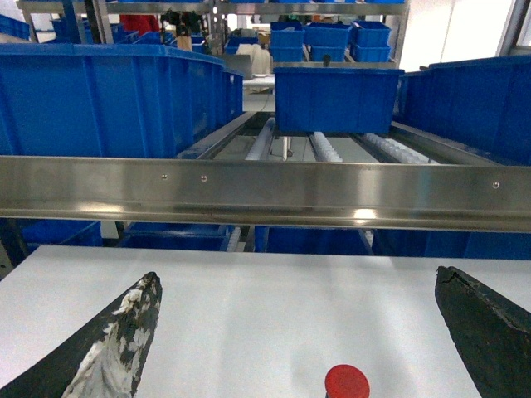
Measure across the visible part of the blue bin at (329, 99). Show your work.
Physical span ≈ 31.8 cm
Edge pixels: (277, 99), (394, 101)
Span in the image = √((394 - 277)² + (101 - 99)²) = 117 px
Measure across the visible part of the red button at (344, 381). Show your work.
Physical span ≈ 3.6 cm
Edge pixels: (325, 381), (367, 381)
Span in the image = 367 - 325 = 42 px
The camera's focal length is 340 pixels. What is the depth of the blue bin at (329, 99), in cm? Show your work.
Distance = focal length × physical span / span in the image = 340 × 31.8 / 117 = 92.4 cm
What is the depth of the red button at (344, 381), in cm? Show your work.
Distance = focal length × physical span / span in the image = 340 × 3.6 / 42 = 29.1 cm
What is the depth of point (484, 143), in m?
0.63
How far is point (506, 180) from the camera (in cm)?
46.2
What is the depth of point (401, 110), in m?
1.04
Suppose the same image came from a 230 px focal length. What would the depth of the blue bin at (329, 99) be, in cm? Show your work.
Distance = focal length × physical span / span in the image = 230 × 31.8 / 117 = 62.5 cm
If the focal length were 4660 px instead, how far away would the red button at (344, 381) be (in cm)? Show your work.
Distance = focal length × physical span / span in the image = 4660 × 3.6 / 42 = 399.4 cm
